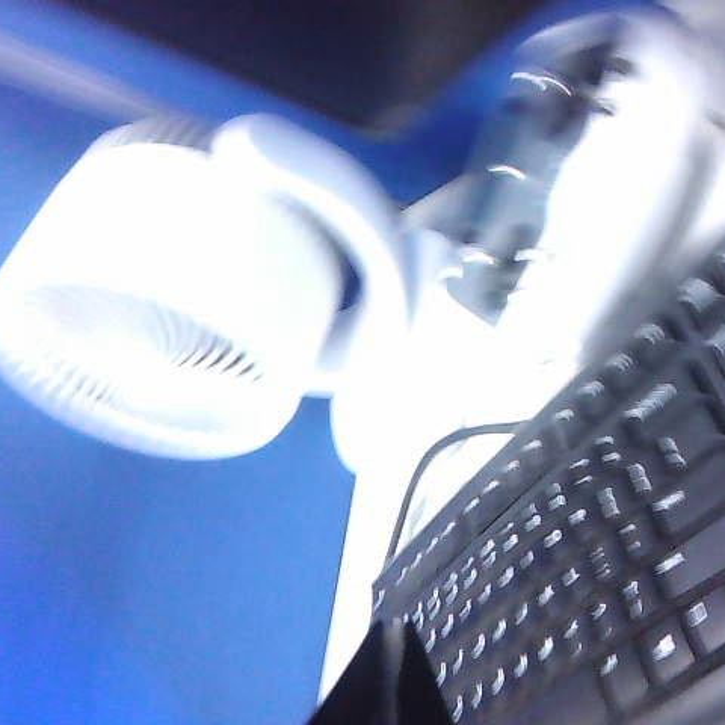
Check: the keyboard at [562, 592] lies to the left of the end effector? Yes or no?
no

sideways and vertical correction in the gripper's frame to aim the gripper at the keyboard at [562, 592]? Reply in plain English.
It's 2.0 in to the right and 6.2 in down in the gripper's frame.

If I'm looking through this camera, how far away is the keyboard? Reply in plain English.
Close to 11.6 in.

